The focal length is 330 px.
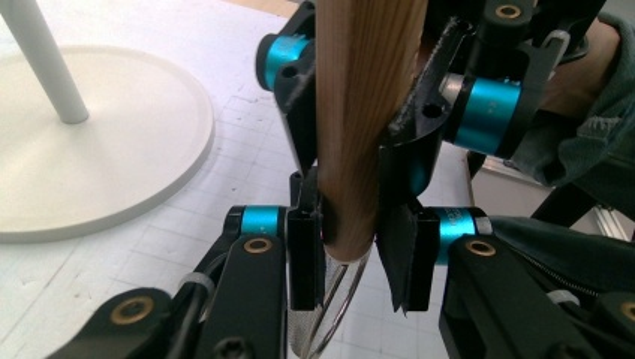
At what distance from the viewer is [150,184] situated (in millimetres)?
228

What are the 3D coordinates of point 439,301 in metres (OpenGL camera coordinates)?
(0.085, -0.085, -0.225)

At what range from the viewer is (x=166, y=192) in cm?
23.2

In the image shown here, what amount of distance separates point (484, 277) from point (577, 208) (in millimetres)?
522

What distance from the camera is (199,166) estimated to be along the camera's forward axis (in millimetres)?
257

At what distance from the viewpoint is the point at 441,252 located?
0.253 ft

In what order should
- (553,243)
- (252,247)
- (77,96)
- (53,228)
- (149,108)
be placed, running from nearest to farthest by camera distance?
(252,247)
(53,228)
(77,96)
(149,108)
(553,243)

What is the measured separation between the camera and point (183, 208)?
0.765 feet

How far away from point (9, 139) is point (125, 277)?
0.452 feet

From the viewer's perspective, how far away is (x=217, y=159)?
10.54 inches

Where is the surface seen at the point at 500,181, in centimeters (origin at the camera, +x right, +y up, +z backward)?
(71.1, -1.0, -125.5)

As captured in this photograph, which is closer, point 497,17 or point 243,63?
point 497,17

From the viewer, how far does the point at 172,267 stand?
20.5cm

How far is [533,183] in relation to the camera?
4.224ft

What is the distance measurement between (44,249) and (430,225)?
23.2 cm

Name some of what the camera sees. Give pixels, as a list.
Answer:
- handle (360, 112)

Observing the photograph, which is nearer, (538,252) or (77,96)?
(77,96)

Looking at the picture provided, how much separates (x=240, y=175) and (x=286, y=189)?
0.039 m
